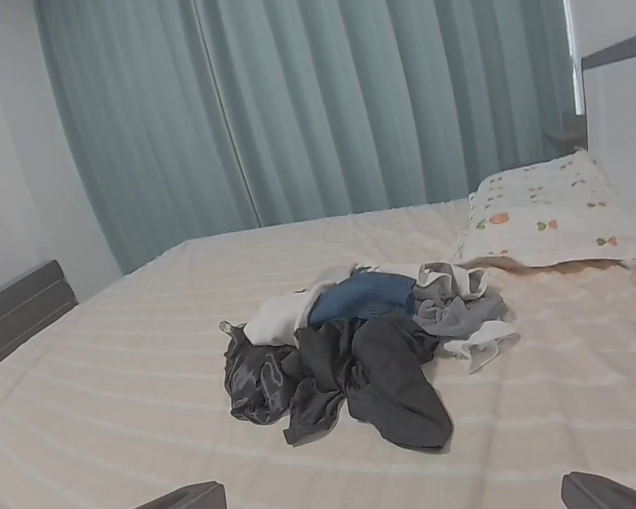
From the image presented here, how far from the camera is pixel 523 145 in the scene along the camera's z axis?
1.47 metres

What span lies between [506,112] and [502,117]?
0.03m

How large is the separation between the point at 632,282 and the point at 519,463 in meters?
0.45

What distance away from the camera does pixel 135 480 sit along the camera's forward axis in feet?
1.55

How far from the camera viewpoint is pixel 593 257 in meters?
0.59

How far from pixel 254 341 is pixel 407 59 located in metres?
1.41

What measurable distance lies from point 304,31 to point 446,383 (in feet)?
5.67

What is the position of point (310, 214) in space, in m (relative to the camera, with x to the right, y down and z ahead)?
(-0.043, -0.218, 2.041)

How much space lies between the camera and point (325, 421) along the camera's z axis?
1.528 ft

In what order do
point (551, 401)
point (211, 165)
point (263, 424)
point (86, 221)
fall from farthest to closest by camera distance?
point (86, 221) → point (211, 165) → point (263, 424) → point (551, 401)

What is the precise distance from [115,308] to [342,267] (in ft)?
3.17

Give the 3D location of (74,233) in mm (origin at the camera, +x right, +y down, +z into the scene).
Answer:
(-1951, -208, 2745)

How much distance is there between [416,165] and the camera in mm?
1670

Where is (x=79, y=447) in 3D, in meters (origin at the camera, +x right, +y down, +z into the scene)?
(-0.464, 0.341, 0.583)

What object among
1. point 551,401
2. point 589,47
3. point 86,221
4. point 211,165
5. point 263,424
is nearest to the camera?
point 551,401

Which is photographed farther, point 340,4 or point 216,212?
point 216,212

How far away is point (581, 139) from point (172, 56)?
2.12 m

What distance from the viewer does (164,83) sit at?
209.5 cm

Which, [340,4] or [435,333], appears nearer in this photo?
[435,333]

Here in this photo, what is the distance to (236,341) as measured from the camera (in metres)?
0.68

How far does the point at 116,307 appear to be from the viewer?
1315mm

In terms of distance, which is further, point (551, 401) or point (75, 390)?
point (75, 390)

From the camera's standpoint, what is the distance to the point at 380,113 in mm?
1652
